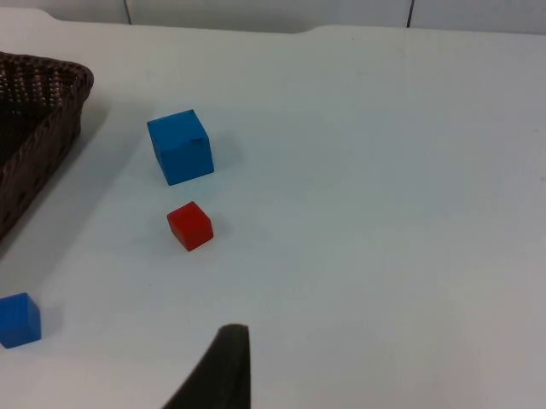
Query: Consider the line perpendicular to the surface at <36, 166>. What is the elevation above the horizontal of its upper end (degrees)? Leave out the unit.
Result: 22
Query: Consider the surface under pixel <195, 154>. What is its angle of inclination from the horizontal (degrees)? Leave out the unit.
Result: 88
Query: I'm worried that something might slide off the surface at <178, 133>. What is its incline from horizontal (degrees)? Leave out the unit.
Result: 0
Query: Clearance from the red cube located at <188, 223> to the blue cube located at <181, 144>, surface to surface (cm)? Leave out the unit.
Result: 6
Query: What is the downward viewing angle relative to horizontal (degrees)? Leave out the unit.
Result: 48
